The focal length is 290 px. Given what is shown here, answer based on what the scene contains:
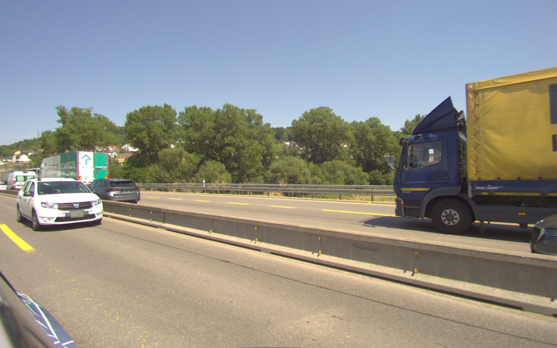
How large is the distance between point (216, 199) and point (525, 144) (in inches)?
636

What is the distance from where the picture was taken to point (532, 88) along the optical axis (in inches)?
239

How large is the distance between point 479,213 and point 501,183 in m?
0.82

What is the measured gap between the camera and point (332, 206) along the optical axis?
13798mm

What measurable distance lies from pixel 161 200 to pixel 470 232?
55.7ft

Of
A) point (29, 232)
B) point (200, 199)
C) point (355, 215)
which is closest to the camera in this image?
point (29, 232)

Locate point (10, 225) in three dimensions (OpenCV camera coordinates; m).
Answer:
(-8.39, 1.61, 9.19)

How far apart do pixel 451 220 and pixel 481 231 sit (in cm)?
70

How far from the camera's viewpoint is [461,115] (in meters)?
7.04

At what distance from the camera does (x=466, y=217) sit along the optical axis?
22.7 feet

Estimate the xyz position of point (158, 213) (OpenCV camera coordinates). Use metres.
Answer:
(-3.33, 1.13, 8.35)

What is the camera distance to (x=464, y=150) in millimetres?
6978

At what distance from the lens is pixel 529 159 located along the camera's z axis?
608cm

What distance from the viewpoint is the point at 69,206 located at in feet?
31.3

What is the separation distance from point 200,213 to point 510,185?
9634mm

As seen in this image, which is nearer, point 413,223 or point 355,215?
point 413,223

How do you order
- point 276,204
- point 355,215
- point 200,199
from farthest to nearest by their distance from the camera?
1. point 200,199
2. point 276,204
3. point 355,215

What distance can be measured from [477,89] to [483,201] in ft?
8.68

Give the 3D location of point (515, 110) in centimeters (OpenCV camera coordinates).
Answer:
(518, -131, 622)

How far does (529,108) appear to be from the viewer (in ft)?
20.0

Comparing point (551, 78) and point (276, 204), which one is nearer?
point (551, 78)

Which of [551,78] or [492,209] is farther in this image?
[492,209]

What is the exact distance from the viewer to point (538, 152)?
5.95 meters
